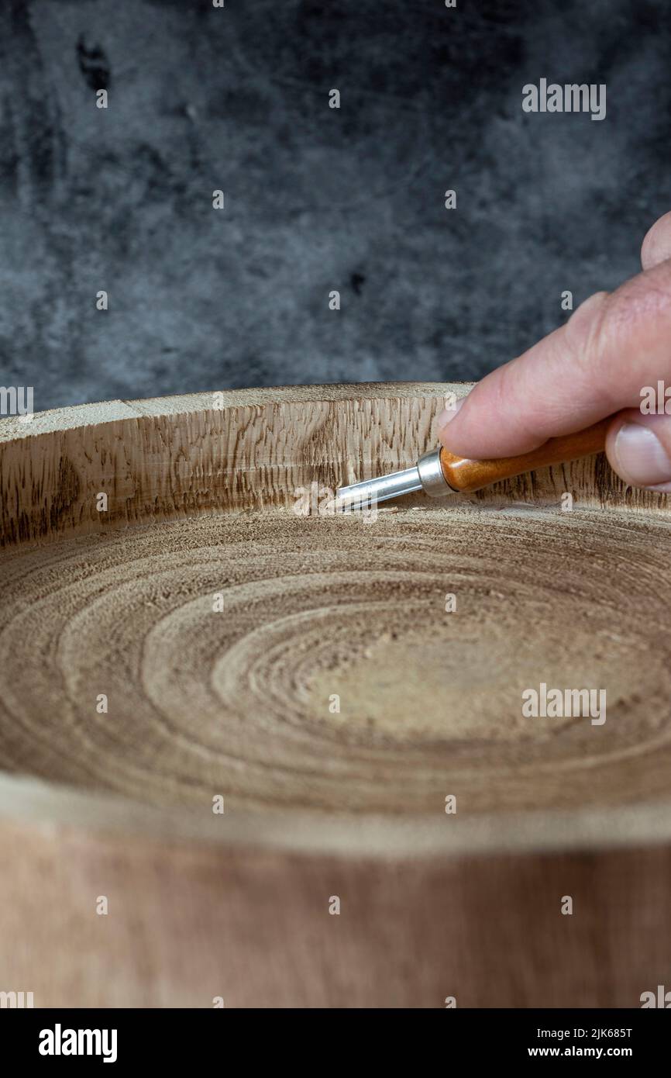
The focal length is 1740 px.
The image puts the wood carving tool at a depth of 38.8 cm.
